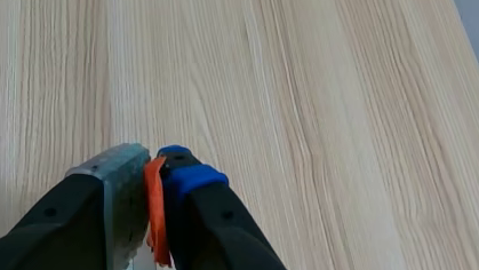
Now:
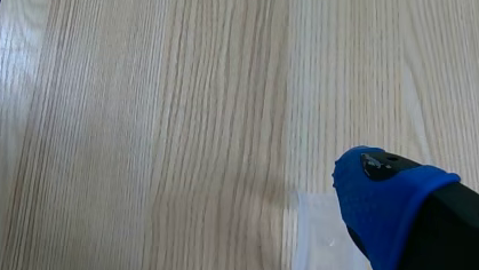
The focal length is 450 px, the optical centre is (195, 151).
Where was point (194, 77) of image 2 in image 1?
[42, 106]
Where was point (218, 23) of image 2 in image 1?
[57, 66]
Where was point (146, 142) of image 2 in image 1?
[10, 157]
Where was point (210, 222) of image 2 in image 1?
hidden
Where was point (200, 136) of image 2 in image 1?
[50, 148]
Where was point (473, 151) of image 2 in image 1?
[240, 134]
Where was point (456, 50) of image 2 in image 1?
[224, 69]
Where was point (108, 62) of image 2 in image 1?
out of view
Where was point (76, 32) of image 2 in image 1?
out of view
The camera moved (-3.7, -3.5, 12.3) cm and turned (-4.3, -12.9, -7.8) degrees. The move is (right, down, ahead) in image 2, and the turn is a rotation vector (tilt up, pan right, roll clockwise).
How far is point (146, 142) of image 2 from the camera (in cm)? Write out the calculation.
Match in image 1: (10, 157)
Lens distortion: small
Corrected for the turn = (10, 157) rotated by (4.3, 12.9, 7.8) degrees = (122, 107)
Disparity in y = 107 - 142 = -35 px
Pixels from centre = 107 - 151 = -44 px
Depth = (focal length * move down - pixels from centre * move ahead) / disparity = (450 * (-3.5) - (-44) * 12.3) / (-35) = (-1575 - (-541.2)) / (-35) = -1033.8 / (-35) = 29.5 cm
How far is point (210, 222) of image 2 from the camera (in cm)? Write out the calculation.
Match in image 1: hidden, so can't triangulate
Depth by eye: about 27.6 cm
